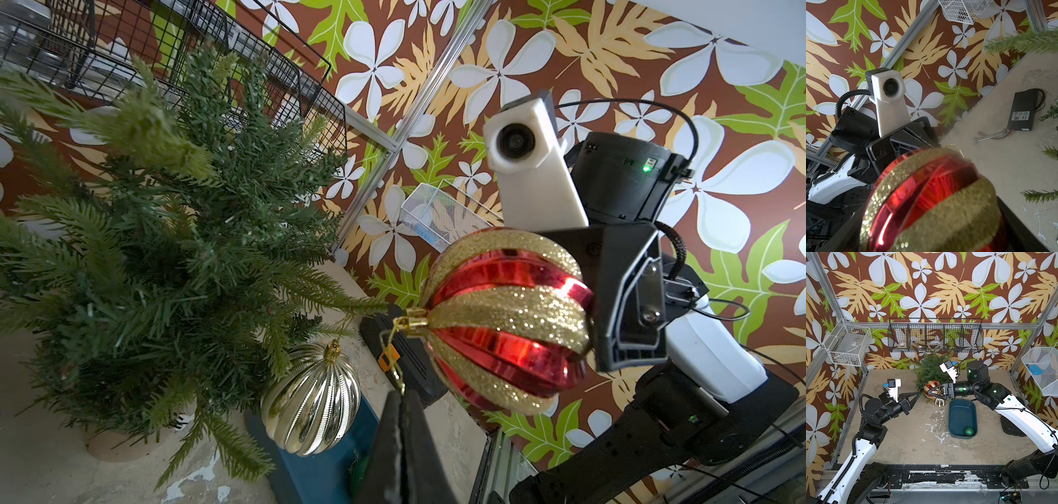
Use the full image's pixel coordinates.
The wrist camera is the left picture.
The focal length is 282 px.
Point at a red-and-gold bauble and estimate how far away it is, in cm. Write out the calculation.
Pixel: (506, 323)
Edges: (425, 317), (589, 325)
Size in pixels = sqrt((589 - 425)**2 + (325 - 317)**2) = 164 px
True size ~ 5.9 cm
Distance from the camera = focal length * true size / size in pixels = 282 * 5.9 / 164 = 10.1 cm
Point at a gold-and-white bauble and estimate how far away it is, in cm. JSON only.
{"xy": [311, 401], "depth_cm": 20.0}
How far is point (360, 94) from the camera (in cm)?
68.1
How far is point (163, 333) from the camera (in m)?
0.18
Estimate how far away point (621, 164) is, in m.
0.20
